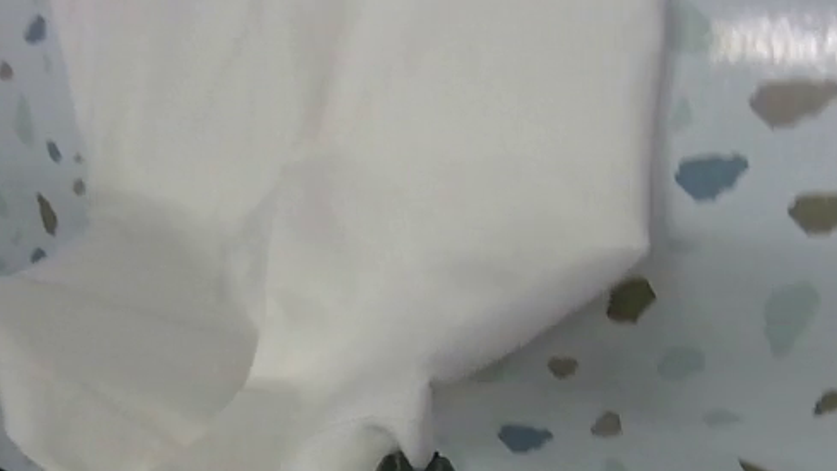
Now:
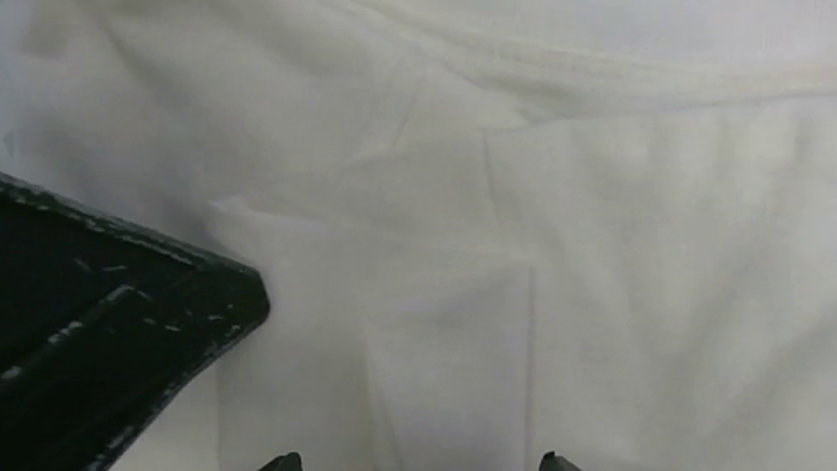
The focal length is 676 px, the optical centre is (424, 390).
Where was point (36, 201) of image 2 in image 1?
moved
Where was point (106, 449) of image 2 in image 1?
moved
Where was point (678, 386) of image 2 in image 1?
out of view
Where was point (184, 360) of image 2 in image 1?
moved
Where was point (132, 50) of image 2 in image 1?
out of view
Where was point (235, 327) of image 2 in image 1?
moved
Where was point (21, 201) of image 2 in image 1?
moved
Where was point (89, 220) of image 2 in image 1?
moved
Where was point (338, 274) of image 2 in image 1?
out of view
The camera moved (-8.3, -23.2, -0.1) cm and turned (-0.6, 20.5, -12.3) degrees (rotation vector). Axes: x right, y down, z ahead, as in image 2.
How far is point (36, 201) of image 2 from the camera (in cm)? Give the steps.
In image 1: it moved, so can't triangulate
Depth by eye ≈ 10.9 cm
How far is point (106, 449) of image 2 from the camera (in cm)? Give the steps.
In image 1: it moved, so can't triangulate
Depth by eye ≈ 12.5 cm
